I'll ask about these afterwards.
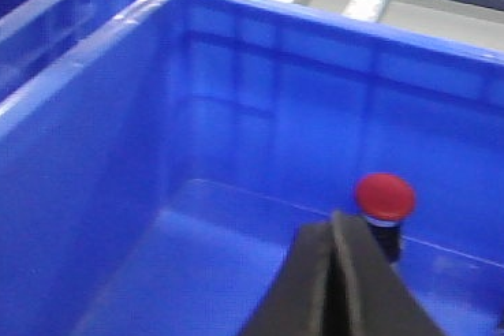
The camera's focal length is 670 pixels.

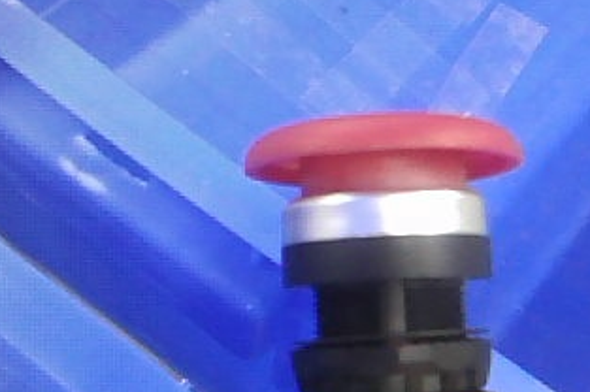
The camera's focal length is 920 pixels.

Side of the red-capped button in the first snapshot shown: right.
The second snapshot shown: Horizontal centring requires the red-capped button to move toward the left.
